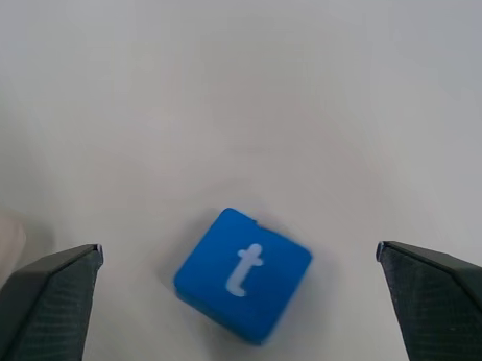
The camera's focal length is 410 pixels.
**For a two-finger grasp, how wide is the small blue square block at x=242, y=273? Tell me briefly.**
Somewhere near 3.2 centimeters.

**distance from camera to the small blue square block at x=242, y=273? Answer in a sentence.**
The depth is 12.4 centimeters.

